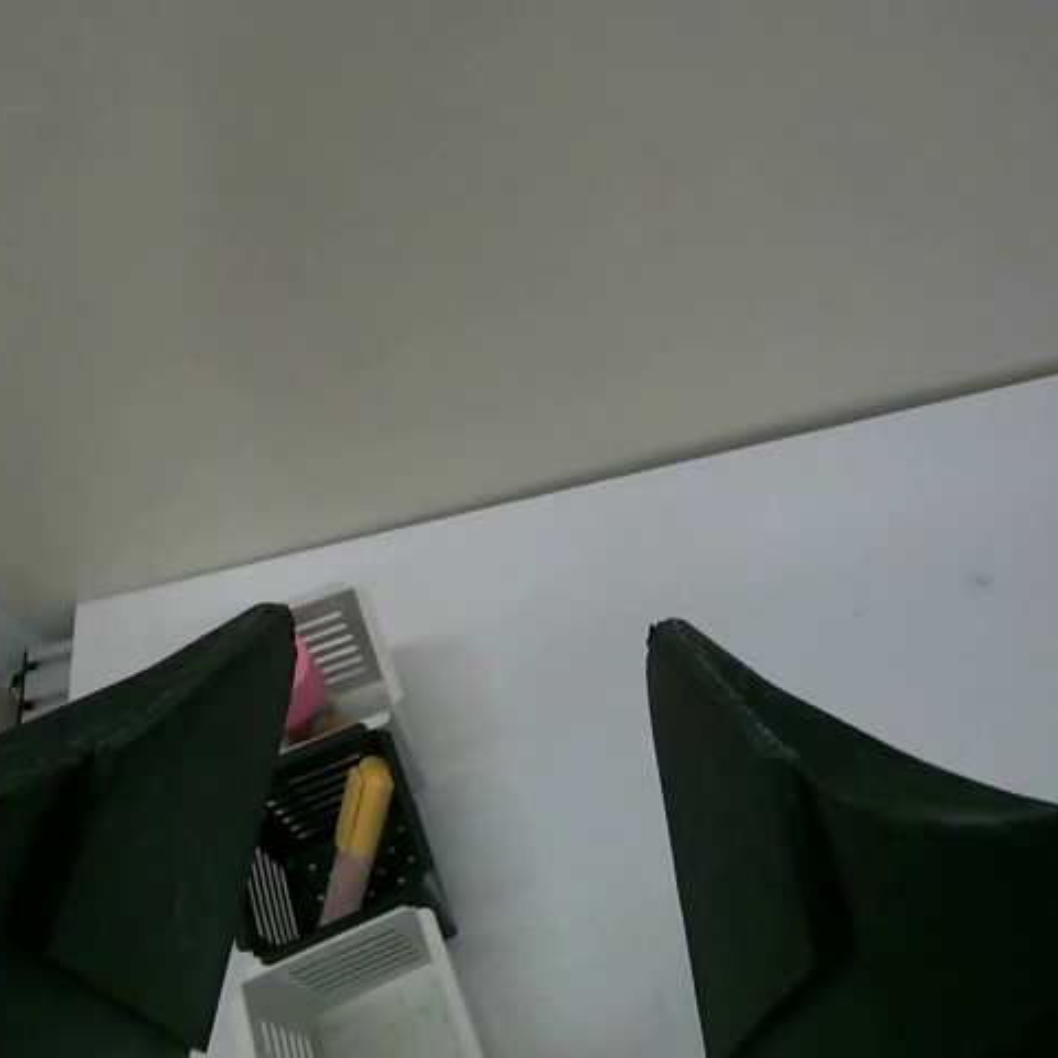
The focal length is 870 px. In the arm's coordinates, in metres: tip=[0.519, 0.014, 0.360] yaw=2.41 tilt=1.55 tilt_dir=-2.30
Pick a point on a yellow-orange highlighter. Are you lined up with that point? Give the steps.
Yellow-orange highlighter: at (355, 821)
Going straight down, the gripper lands at: (554, 1008)
Error right in the image ≈ -0.087 m
Error up in the image ≈ 0.066 m
Image right, in the arm's axes = (cos(yaw), sin(yaw)) = (cos(2.41), sin(2.41)) = (-0.744, 0.668)
Image up, in the arm's axes = (-sin(yaw), cos(yaw)) = (-0.668, -0.744)
Move = error right * image right + error up * image up = -0.087 * (-0.744, 0.668) + 0.066 * (-0.668, -0.744) = (0.021, -0.107) m
New position = tip + move = (0.519, 0.014) + (0.021, -0.107) = (0.540, -0.093) m
Length of the move = sqrt(0.021^2 + (-0.107)^2) = 0.109 m
Lined up (within 0.02 m)? 0.109 >= 0.02, so no
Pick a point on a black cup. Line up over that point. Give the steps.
Black cup: at (298, 821)
Going straight down, the gripper lands at: (554, 1008)
Error right in the image ≈ -0.125 m
Error up in the image ≈ 0.078 m
Image right, in the arm's axes = (cos(yaw), sin(yaw)) = (cos(2.41), sin(2.41)) = (-0.744, 0.668)
Image up, in the arm's axes = (-sin(yaw), cos(yaw)) = (-0.668, -0.744)
Move = error right * image right + error up * image up = -0.125 * (-0.744, 0.668) + 0.078 * (-0.668, -0.744) = (0.041, -0.142) m
New position = tip + move = (0.519, 0.014) + (0.041, -0.142) = (0.560, -0.128) m
Length of the move = sqrt(0.041^2 + (-0.142)^2) = 0.148 m
Lined up before the move (within 0.02 m)? 0.148 >= 0.02, so no
